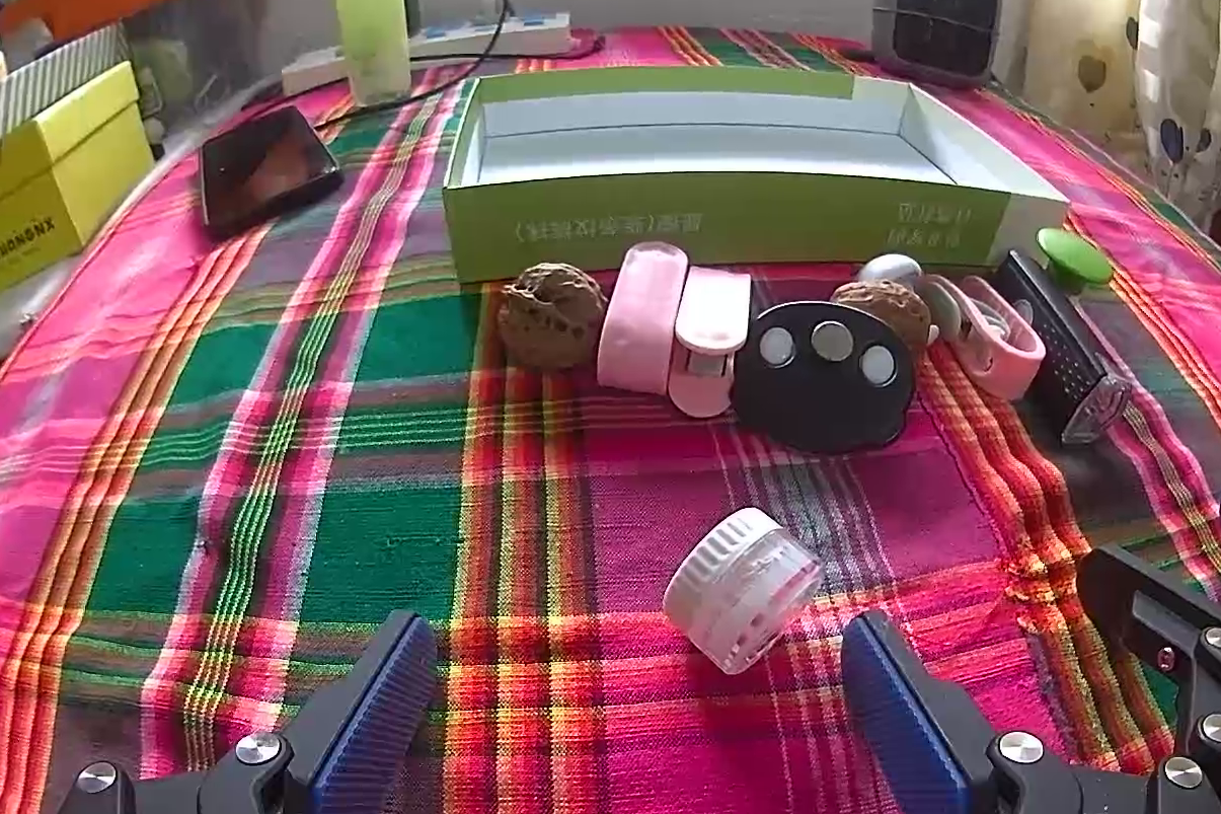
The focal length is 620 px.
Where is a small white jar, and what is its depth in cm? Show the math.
Pixel: (740, 590)
Opposite edges: (691, 642), (790, 534)
Size in pixels = sqrt((790 - 691)^2 + (642 - 534)^2) = 147 px
Physical size ≈ 2.6 cm
Depth = focal length * physical size / size in pixels = 620 * 2.6 / 147 = 11.0 cm
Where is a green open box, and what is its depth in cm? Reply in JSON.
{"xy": [740, 212], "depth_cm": 19.1}
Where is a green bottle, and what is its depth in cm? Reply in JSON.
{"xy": [372, 7], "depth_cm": 30.9}
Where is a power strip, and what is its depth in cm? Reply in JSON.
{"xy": [454, 43], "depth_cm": 41.1}
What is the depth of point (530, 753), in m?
0.105
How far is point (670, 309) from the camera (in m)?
0.156
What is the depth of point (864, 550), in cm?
13.5
